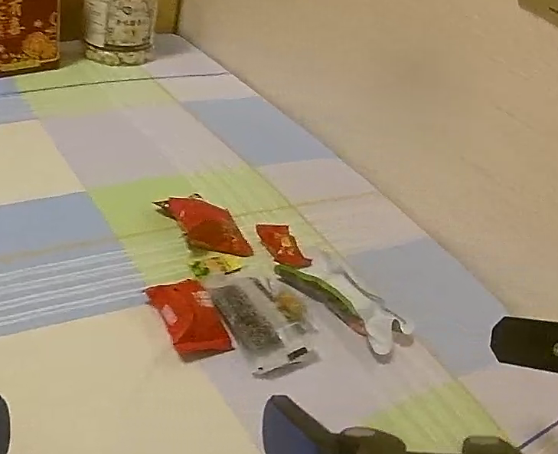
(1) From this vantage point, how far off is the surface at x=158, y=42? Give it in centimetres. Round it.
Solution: Roughly 82 centimetres
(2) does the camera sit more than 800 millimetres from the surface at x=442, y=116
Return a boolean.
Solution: False
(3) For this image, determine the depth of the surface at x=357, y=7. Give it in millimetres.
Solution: Roughly 589 millimetres
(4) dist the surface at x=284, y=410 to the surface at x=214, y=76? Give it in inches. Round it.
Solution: Roughly 27 inches
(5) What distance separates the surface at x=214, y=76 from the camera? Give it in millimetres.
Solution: Roughly 762 millimetres
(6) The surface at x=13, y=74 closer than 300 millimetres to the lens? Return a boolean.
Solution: False
